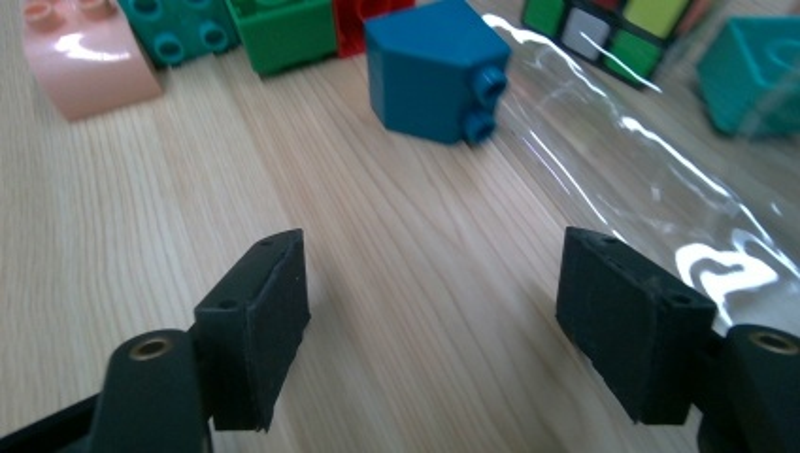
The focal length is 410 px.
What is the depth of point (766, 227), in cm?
11.8
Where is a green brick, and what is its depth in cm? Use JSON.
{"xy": [287, 33], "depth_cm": 13.6}
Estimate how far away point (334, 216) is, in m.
0.120
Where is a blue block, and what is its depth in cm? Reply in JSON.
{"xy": [436, 53], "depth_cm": 10.9}
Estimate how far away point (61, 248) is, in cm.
11.5
